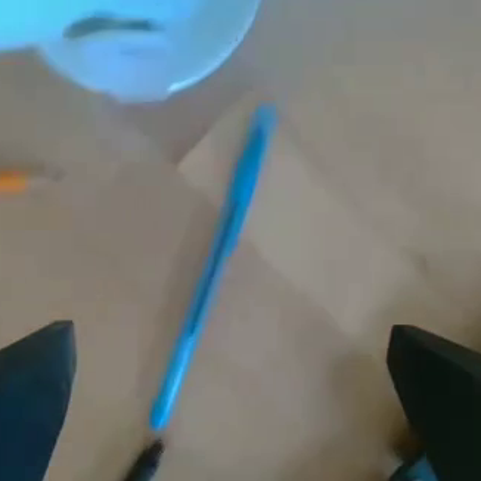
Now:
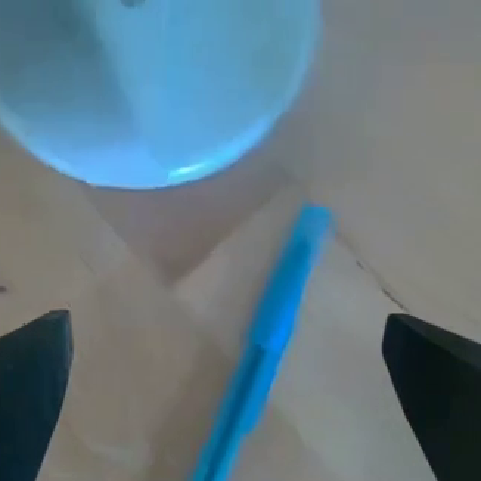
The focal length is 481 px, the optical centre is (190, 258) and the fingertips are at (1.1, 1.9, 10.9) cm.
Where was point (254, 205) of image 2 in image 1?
[226, 106]
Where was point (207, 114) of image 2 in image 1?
[193, 43]
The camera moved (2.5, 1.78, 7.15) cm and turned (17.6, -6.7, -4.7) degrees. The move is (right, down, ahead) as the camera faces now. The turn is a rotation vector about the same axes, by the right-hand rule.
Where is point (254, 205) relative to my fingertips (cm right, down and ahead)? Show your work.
Match in image 1: (226, 106)
Lens distortion: small
Corrected for the turn = (226, 106) rotated by (-17.6, 6.7, 4.7) degrees = (287, 263)
Parallax in y = 263 − 205 = 58 px
Pixels from centre = 263 − 258 = 5 px
Depth = (focal length × move down − pixels from centre × move ahead) / parallax = (481 × 1.78 − 5 × 7.15) / 58 = (856.18 − 35.75) / 58 = 820.43 / 58 = 14.1 cm
Right of the camera = (x − centre x) × depth / focal length = (254 − 190) × 14.1 / 481 = 1.9 cm
Down from the camera = (y − centre y) × depth / focal length = (205 − 258) × 14.1 / 481 = -1.6 cm
From the fingertips = (right, down, depth) − fingertips = (1.9, -1.6, 14.1) − (1.1, 1.9, 10.9) = (0.8, -3.5, 3.2) cm
If I closed now, would that point be between the fingertips? no
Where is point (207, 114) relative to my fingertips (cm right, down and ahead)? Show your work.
Match in image 1: (193, 43)
Lens distortion: small
Corrected for the turn = (193, 43) rotated by (-17.6, 6.7, 4.7) degrees = (258, 205)
Parallax in y = 205 − 114 = 91 px
Pixels from centre = 205 − 258 = -53 px
Depth = (focal length × move down − pixels from centre × move ahead) / parallax = (481 × 1.78 − (-53) × 7.15) / 91 = (856.18 − (-378.95)) / 91 = 1235.13 / 91 = 13.6 cm
Right of the camera = (x − centre x) × depth / focal length = (207 − 190) × 13.6 / 481 = 0.5 cm
Down from the camera = (y − centre y) × depth / focal length = (114 − 258) × 13.6 / 481 = -4.1 cm
From the fingertips = (right, down, depth) − fingertips = (0.5, -4.1, 13.6) − (1.1, 1.9, 10.9) = (-0.6, -6.0, 2.7) cm
If I closed now, would that point be between the fingertips? no
